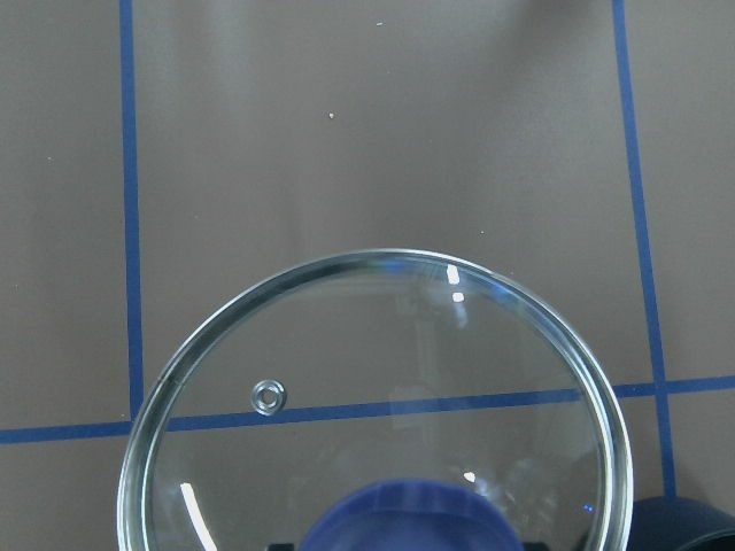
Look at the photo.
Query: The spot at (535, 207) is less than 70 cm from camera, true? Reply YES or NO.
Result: YES
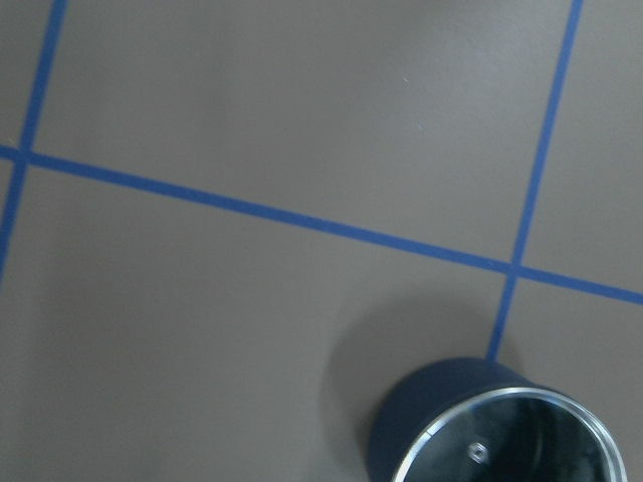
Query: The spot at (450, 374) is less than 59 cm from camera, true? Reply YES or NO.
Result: YES
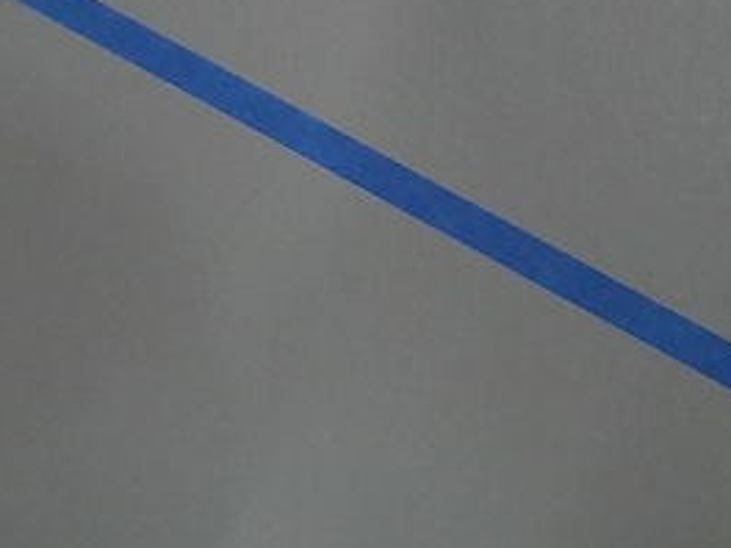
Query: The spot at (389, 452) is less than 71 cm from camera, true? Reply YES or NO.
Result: YES
